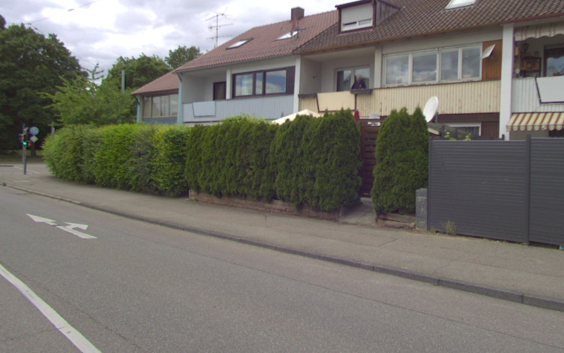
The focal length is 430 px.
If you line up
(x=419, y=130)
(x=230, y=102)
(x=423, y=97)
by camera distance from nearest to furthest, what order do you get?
(x=419, y=130) < (x=423, y=97) < (x=230, y=102)

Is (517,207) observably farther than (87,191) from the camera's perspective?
No

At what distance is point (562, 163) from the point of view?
23.7 ft

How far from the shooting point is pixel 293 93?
19.9 meters

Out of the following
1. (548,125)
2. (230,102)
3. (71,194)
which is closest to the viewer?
(548,125)

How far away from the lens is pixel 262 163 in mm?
12200

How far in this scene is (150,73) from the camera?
55637mm

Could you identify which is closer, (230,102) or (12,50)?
(230,102)

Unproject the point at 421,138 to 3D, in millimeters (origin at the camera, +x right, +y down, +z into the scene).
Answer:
(2971, -785, 9131)

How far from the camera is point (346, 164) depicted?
10.2 meters

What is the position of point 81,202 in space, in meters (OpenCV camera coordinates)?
(-6.95, 0.85, 15.28)

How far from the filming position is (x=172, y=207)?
13542 mm

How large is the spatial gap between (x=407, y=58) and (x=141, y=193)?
11.8 m

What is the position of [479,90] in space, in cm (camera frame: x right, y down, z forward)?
(680, -289, 1464)

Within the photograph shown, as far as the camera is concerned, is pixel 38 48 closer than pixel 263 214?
No

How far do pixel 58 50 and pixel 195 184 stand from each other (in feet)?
177

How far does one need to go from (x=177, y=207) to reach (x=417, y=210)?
7.49 metres

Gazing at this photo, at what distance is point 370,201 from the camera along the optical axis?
454 inches

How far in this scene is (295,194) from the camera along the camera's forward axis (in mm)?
11096

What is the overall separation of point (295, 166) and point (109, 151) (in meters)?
10.5

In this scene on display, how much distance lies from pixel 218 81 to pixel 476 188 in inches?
795

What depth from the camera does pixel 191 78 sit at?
26189 mm

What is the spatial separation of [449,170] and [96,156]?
52.6 feet
